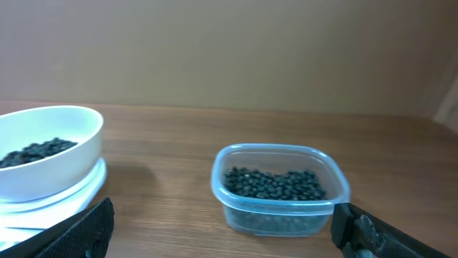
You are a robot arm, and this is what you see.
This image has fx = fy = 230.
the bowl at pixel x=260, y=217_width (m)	0.155
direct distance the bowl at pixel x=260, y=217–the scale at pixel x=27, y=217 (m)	0.275
